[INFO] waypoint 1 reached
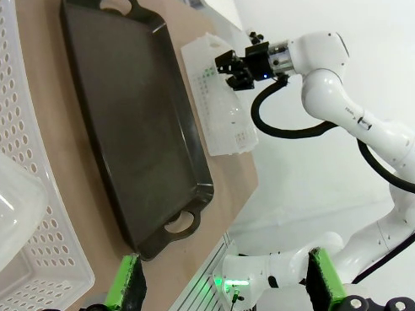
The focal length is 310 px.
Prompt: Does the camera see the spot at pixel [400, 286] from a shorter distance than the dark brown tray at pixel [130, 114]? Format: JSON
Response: {"value": false}

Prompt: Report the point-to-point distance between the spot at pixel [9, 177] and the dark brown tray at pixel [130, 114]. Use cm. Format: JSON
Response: {"value_cm": 29.0}

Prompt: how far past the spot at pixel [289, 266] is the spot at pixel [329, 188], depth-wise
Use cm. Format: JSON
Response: {"value_cm": 79.0}

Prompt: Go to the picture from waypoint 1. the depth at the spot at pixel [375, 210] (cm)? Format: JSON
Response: {"value_cm": 161.3}

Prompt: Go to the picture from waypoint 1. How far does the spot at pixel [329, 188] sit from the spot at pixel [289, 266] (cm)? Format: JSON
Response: {"value_cm": 92.5}

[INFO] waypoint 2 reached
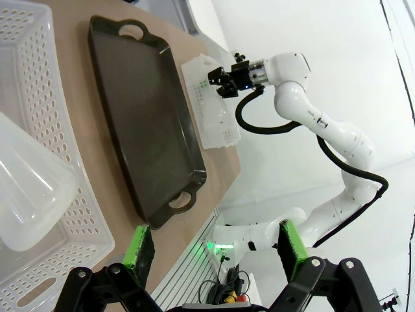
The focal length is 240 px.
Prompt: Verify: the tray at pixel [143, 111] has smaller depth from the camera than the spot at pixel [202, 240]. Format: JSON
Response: {"value": true}

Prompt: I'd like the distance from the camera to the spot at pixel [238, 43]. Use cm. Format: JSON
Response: {"value_cm": 150.6}

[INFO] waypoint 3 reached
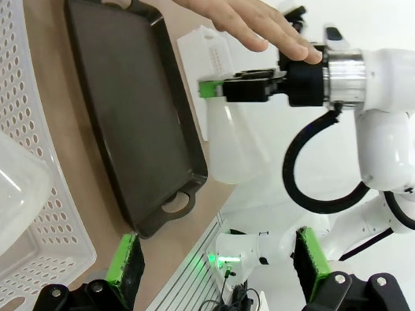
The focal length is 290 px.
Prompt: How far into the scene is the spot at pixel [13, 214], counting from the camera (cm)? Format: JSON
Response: {"value_cm": 15.4}

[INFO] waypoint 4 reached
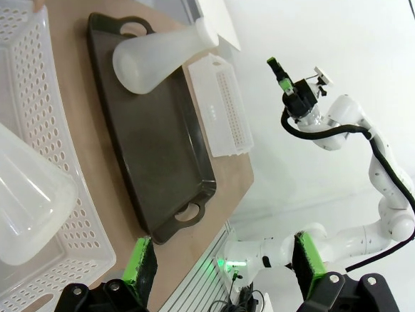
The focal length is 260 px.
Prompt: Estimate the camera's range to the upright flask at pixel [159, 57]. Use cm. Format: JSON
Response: {"value_cm": 38.3}

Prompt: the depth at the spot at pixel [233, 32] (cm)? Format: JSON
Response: {"value_cm": 142.8}

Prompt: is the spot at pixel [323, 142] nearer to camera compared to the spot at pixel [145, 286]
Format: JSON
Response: {"value": false}

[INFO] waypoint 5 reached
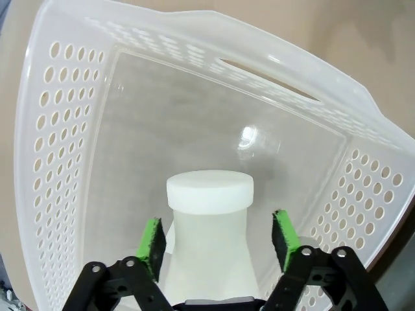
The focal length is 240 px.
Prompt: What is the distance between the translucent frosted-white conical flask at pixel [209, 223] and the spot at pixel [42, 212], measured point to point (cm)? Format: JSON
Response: {"value_cm": 10.2}

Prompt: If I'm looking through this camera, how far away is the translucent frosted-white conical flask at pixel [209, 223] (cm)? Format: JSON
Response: {"value_cm": 12.1}

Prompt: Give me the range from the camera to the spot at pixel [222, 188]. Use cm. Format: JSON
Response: {"value_cm": 11.9}

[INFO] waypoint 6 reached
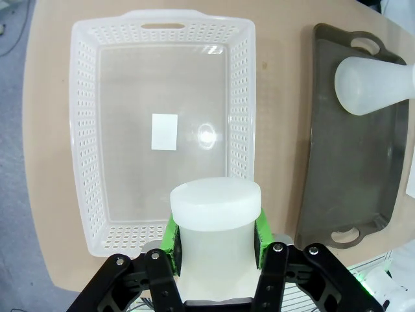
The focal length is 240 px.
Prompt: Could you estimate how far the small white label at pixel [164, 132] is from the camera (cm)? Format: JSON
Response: {"value_cm": 32.3}

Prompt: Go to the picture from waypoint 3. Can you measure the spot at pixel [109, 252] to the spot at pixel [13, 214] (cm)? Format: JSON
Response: {"value_cm": 21.0}

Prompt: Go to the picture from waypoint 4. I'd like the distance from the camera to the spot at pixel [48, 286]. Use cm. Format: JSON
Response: {"value_cm": 18.9}

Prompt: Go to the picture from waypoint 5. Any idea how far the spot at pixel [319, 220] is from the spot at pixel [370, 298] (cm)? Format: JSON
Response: {"value_cm": 11.5}

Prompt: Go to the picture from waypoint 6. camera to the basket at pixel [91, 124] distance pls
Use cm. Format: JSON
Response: {"value_cm": 28.8}

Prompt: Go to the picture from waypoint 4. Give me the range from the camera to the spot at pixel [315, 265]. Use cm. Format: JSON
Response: {"value_cm": 10.0}

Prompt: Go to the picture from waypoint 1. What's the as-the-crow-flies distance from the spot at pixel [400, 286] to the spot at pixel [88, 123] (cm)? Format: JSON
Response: {"value_cm": 196.6}

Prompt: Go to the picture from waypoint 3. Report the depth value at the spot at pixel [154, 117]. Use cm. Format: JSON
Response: {"value_cm": 51.2}

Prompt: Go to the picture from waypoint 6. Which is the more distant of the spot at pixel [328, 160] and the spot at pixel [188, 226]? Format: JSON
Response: {"value": "spot at pixel [328, 160]"}

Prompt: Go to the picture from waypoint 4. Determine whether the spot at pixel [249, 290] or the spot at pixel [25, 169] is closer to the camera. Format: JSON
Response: {"value": "spot at pixel [25, 169]"}

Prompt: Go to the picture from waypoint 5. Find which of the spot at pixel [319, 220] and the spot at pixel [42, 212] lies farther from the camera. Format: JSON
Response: {"value": "spot at pixel [319, 220]"}

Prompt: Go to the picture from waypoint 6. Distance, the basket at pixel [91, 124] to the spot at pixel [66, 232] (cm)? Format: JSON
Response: {"value_cm": 18.7}

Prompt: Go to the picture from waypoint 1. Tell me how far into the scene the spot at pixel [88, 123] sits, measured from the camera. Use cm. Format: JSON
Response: {"value_cm": 36.2}

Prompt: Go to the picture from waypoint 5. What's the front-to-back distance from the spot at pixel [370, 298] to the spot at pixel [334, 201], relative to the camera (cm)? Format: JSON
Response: {"value_cm": 10.2}

